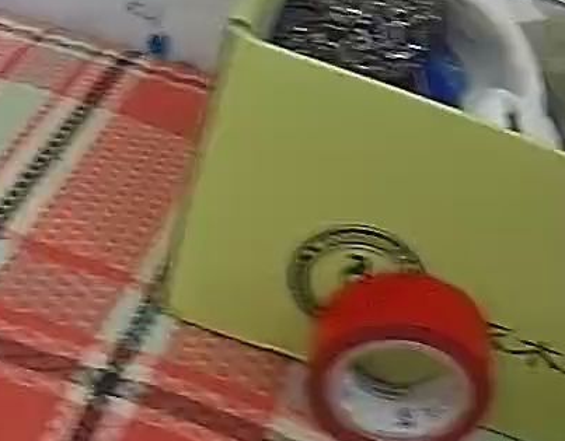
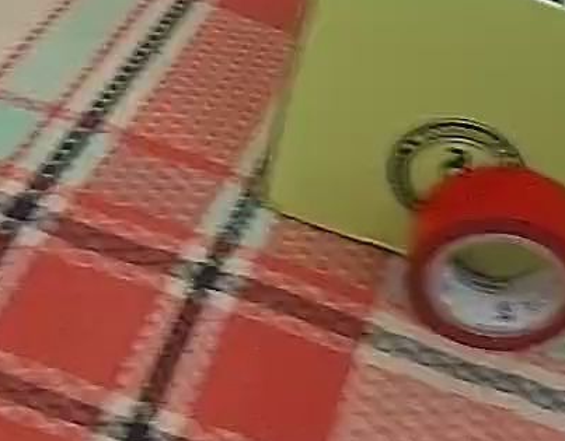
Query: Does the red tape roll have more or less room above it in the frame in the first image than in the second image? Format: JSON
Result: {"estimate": "more"}
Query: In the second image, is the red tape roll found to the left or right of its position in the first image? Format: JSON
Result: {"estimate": "right"}
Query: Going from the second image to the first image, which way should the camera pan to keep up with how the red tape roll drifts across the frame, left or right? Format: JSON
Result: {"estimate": "left"}
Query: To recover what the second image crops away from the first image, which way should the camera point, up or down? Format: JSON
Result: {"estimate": "up"}
